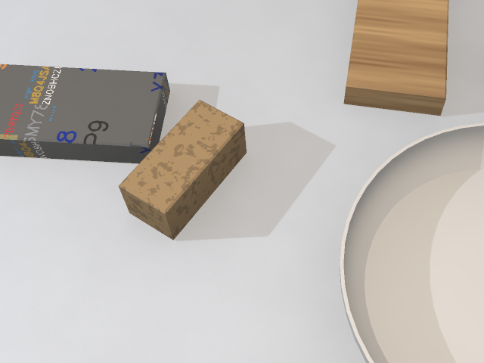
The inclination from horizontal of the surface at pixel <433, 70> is 0°.
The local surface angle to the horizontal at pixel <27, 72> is 0°.
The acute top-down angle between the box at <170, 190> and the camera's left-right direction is 55°.
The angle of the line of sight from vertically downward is 33°.
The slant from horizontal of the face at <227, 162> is 90°.
